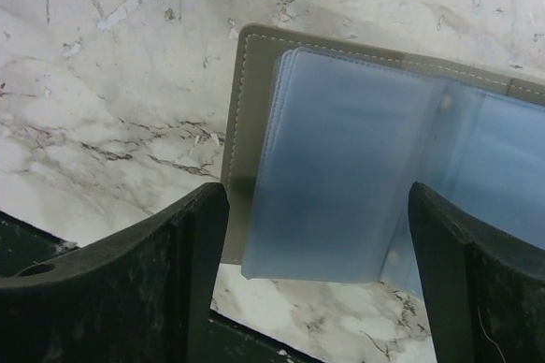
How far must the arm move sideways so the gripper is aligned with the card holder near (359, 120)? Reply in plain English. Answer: For the fingers to line up with the card holder near (359, 120), the hand should shift 1.6 cm to the right.
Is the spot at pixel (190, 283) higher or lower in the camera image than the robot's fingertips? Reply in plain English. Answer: In the camera image, the spot at pixel (190, 283) appears lower than the robot's fingertips.
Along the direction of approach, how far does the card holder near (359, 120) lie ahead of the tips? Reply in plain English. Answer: The card holder near (359, 120) lies ahead of the gripper tips, along the gripper axis, by 1.9 cm.
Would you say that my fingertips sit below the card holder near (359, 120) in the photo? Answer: Yes.
